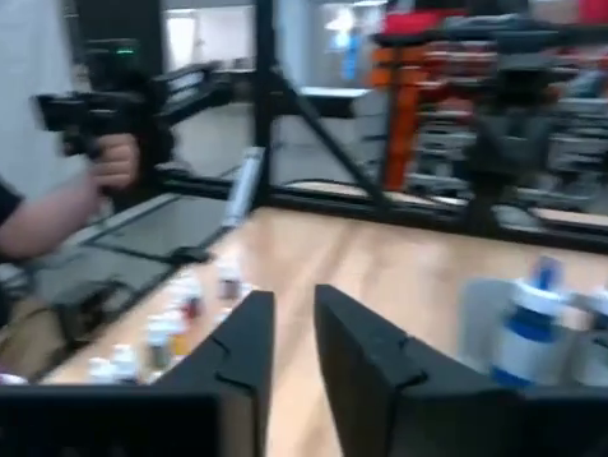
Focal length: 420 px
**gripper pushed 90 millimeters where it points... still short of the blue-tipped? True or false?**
true

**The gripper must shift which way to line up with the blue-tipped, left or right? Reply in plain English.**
Right, no doubt.

